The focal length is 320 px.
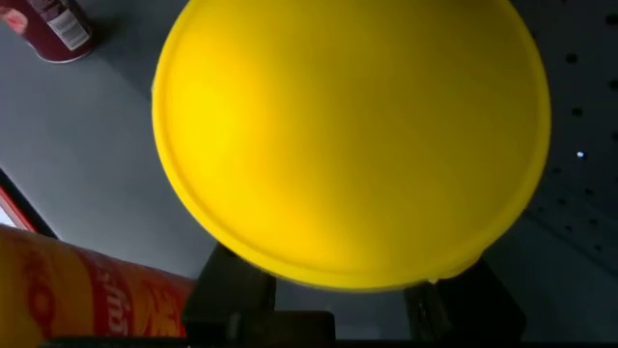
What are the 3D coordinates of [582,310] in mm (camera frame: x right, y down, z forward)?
(213, 100, 241)

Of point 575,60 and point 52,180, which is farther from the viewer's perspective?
point 52,180

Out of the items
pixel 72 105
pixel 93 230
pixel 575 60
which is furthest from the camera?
pixel 72 105

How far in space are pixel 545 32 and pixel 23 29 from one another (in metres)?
0.404

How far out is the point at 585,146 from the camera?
200mm

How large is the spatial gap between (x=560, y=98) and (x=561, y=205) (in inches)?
3.82

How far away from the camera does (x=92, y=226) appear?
263 millimetres

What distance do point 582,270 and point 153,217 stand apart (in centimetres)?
35.4

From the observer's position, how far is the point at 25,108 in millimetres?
317

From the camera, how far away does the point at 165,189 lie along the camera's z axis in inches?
10.84

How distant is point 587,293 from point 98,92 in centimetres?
47.3

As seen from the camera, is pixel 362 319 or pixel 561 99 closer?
pixel 561 99

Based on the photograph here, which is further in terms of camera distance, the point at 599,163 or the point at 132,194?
the point at 132,194

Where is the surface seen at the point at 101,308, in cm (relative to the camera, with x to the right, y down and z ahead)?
(-5.9, 3.8, 9.2)

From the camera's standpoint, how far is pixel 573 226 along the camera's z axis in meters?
0.247

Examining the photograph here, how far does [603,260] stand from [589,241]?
0.021 m

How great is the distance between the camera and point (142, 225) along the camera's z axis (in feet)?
0.860

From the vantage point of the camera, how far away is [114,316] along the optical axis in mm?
96

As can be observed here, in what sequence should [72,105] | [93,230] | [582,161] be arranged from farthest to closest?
[72,105] → [93,230] → [582,161]

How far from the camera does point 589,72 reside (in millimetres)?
171

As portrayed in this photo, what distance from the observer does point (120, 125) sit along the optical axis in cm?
30.4

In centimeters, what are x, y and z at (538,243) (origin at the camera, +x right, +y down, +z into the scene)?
(19.5, 5.4, 26.2)
